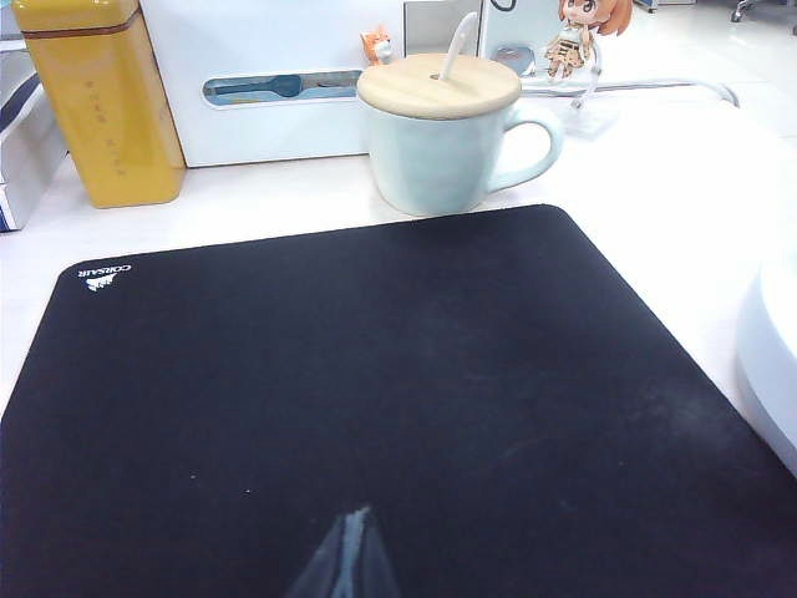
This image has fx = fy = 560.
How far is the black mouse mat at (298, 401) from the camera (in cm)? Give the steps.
Physical size: about 32.7 cm
Opposite edges: (9, 401), (727, 401)
Size in pixels = 727 - 9 = 718 px
Depth = focal length * physical size / size in pixels = 560 * 32.7 / 718 = 25.5 cm
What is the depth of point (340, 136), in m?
0.44
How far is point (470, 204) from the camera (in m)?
0.39
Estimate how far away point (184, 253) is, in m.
0.35
